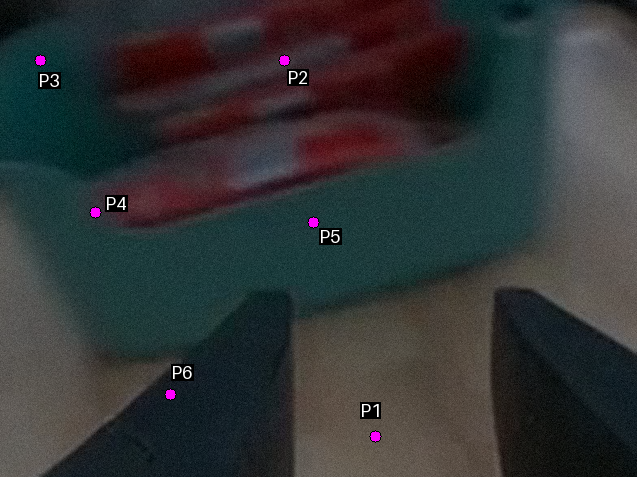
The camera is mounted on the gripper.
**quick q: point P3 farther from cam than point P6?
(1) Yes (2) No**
1

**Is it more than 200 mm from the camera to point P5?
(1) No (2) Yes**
2

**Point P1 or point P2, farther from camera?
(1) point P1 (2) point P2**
2

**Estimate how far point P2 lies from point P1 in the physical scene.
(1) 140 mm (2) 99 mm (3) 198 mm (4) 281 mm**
3

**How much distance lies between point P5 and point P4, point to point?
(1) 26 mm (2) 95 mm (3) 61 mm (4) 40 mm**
2

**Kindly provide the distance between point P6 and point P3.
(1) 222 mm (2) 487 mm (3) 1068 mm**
2

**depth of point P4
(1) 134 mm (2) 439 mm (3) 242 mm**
2

